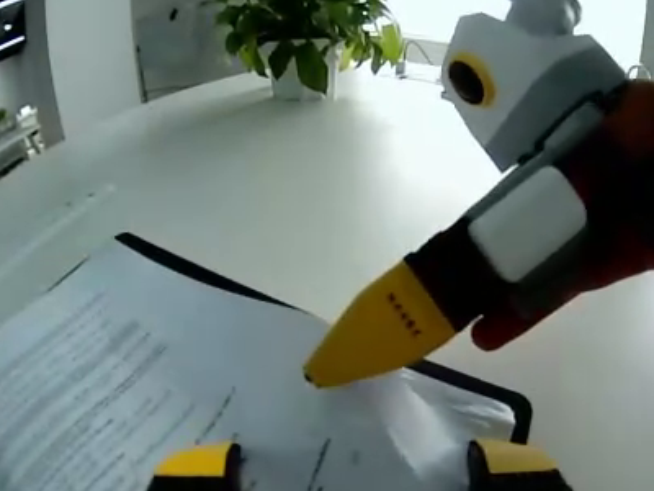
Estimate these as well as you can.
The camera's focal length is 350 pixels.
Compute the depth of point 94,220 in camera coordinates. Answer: ~29.3 centimeters
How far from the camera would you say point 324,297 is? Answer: ~19.5 centimeters
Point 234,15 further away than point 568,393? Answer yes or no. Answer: yes
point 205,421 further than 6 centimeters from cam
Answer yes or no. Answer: yes
